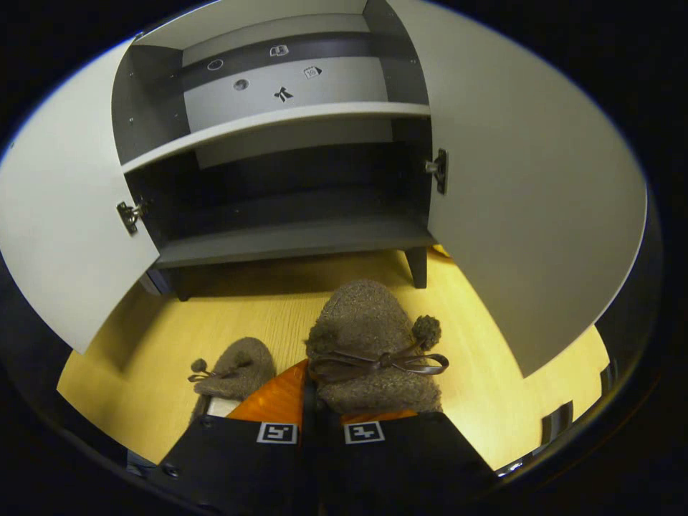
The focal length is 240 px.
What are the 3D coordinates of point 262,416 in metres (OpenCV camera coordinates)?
(-0.032, 0.076, 0.071)

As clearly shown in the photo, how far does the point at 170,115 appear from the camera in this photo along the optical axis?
0.318 metres

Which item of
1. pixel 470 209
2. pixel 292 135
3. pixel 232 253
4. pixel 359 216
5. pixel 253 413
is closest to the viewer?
pixel 253 413

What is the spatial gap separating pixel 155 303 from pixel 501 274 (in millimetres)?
617

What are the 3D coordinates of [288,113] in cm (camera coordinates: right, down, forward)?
(-5.8, -19.0, 21.2)

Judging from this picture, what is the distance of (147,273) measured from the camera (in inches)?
14.59

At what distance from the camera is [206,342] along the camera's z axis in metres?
0.311

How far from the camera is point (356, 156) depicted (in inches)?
20.17

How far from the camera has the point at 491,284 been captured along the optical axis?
0.621ft

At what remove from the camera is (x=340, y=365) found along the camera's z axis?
4.31 inches

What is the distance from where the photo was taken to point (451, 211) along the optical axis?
0.249m

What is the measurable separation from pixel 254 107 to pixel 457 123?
0.467m

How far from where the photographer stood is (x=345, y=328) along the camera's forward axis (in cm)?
13.9

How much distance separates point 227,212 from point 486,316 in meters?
0.584

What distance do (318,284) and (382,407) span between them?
351mm

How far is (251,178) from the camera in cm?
52.0

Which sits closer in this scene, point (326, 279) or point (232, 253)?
point (232, 253)

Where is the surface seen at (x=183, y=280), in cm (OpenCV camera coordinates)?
(-34.2, 5.4, 40.4)

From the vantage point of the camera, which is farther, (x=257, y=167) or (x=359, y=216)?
(x=257, y=167)

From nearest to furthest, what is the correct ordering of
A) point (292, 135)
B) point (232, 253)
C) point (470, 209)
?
point (470, 209) < point (232, 253) < point (292, 135)

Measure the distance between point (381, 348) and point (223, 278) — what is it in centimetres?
44.6

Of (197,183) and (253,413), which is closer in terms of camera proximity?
(253,413)

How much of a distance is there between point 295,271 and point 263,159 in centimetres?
32.3
